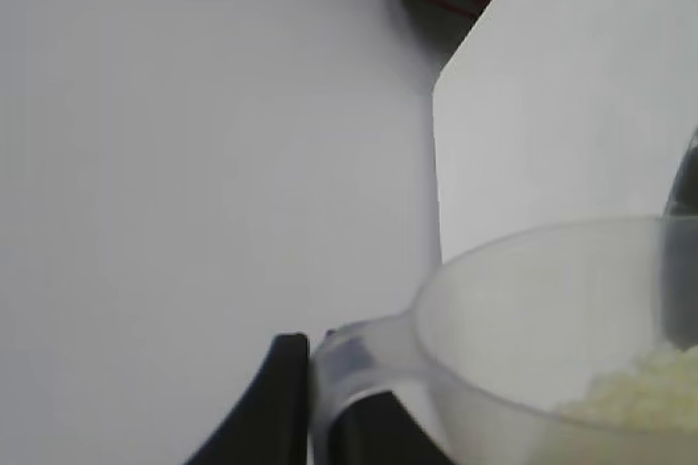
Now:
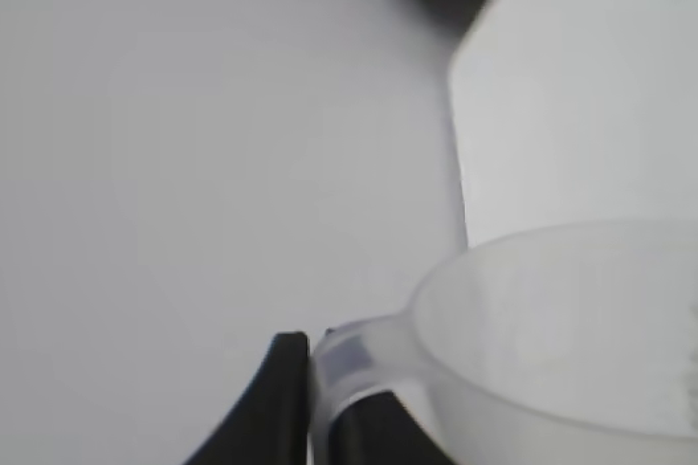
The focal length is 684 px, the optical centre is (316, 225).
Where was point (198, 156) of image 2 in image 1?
[179, 178]
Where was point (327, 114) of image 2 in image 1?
[305, 135]
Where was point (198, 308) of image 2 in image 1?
[184, 317]
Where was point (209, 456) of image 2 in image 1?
on the gripper
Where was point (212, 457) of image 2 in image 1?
on the gripper
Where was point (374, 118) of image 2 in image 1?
[351, 137]
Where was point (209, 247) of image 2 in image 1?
[194, 260]
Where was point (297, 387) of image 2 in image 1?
on the gripper
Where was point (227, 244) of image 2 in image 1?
[211, 257]
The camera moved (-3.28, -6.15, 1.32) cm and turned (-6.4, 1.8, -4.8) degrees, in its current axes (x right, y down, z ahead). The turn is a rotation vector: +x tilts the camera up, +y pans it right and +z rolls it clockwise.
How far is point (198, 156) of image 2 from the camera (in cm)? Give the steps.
Same point in image 1: (179, 178)
Lens distortion: small
With the camera's turn undone = (179, 178) rotated by (6.4, -1.8, 4.8) degrees = (162, 87)
Parallax in y = 87 - 156 = -69 px
Pixels from centre = 87 - 225 = -138 px
Depth = (focal length × move down - pixels from centre × move ahead) / parallax = (684 × (-6.15) - (-138) × 1.32) / (-69) = (-4206.6 - (-182.16)) / (-69) = -4024.44 / (-69) = 58.3 cm
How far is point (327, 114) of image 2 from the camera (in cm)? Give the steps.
Same point in image 1: (305, 135)
Lens distortion: small
With the camera's turn undone = (305, 135) rotated by (6.4, -1.8, 4.8) degrees = (294, 54)
Parallax in y = 54 - 114 = -60 px
Pixels from centre = 54 - 225 = -171 px
Depth = (focal length × move down - pixels from centre × move ahead) / parallax = (684 × (-6.15) - (-171) × 1.32) / (-60) = (-4206.6 - (-225.72)) / (-60) = -3980.88 / (-60) = 66.3 cm
